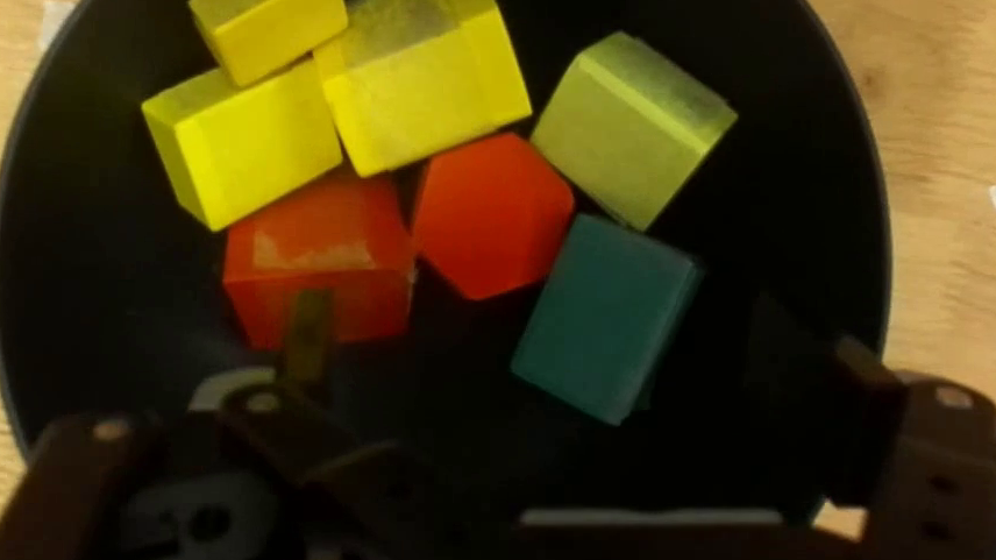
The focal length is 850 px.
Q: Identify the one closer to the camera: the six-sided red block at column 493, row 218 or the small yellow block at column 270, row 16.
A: the small yellow block
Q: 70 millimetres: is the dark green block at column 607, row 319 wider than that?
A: no
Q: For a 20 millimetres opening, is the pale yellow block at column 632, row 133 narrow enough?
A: no
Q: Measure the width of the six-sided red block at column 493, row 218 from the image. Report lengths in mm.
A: ~38 millimetres
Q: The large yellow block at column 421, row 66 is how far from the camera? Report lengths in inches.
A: ~7.1 inches
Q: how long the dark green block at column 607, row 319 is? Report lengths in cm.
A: ~4.3 centimetres
